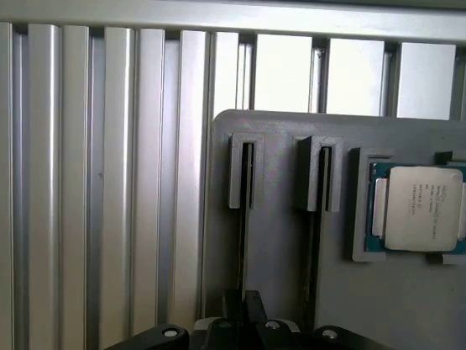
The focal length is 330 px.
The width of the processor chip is four centimetres.
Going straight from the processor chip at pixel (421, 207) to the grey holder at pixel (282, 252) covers seven centimetres.
